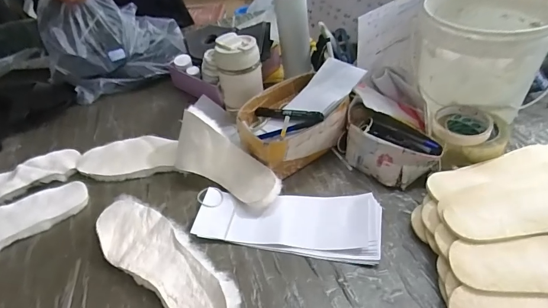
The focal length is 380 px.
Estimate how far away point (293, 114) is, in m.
0.626
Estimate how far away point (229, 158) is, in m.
0.599
